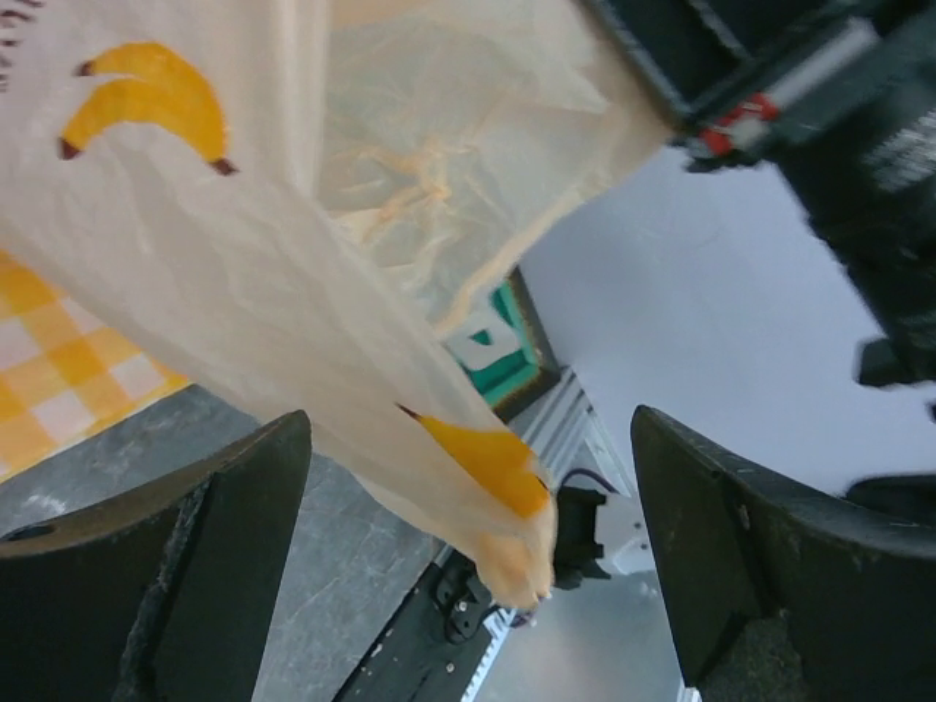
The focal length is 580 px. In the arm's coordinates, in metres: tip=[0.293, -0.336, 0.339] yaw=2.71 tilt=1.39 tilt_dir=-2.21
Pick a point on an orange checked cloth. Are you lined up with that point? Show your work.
Orange checked cloth: pixel (73, 379)
Spot straight below the gripper: (84, 529)
Offset right in the picture ≈ -0.030 m
Offset up in the picture ≈ 0.086 m
Picture right, in the arm's axes = (cos(yaw), sin(yaw)) = (cos(2.71), sin(2.71)) = (-0.908, 0.418)
Picture up, in the arm's axes = (-sin(yaw), cos(yaw)) = (-0.418, -0.908)
Move = offset right · picture right + offset up · picture up = -0.030 · (-0.908, 0.418) + 0.086 · (-0.418, -0.908) = (-0.009, -0.091) m
New position = tip + move = (0.293, -0.336) + (-0.009, -0.091) = (0.284, -0.427) m
Distance to move = √((-0.009)² + (-0.091)²) = 0.091 m
Lined up (within 0.02 m)? 0.091 ≥ 0.02, so no
